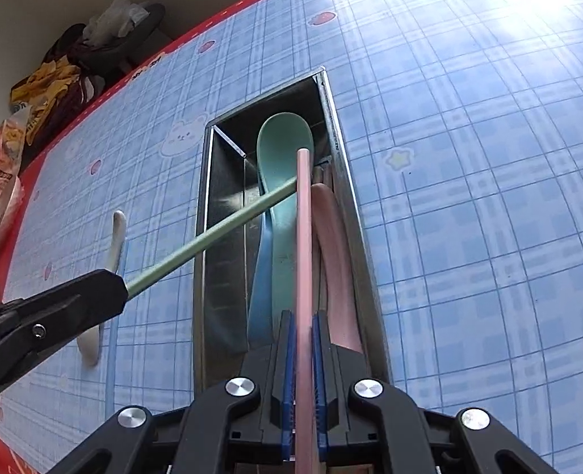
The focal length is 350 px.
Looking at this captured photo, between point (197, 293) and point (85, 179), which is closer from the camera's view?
point (197, 293)

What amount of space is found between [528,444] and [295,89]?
0.798ft

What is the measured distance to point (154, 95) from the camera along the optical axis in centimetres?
42.6

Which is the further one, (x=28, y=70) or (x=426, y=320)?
(x=28, y=70)

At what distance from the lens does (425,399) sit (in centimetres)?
14.1

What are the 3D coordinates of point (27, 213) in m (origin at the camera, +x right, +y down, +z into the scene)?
(-0.533, -0.043, 0.556)

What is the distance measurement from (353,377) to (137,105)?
481mm

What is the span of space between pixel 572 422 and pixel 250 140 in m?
0.263

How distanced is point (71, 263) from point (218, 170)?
266mm

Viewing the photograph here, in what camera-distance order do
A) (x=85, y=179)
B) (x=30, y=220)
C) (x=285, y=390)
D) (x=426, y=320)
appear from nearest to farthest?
(x=285, y=390) → (x=426, y=320) → (x=85, y=179) → (x=30, y=220)

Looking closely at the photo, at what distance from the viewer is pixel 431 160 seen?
189 mm

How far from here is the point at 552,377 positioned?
0.115 m

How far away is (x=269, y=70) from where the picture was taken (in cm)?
30.9

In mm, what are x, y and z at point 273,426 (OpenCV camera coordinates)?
(-4, 44, 73)

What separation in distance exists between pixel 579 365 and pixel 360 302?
110 mm

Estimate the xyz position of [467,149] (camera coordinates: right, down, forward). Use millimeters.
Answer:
(102, -50, 180)

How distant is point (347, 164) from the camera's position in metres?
0.167

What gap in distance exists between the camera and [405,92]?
218 mm

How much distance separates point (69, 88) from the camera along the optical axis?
2.518 ft

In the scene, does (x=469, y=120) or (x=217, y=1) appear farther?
(x=217, y=1)

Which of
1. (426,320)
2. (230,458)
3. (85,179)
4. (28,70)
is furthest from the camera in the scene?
(28,70)

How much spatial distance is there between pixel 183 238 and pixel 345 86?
17.3cm

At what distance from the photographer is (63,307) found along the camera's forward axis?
0.371ft
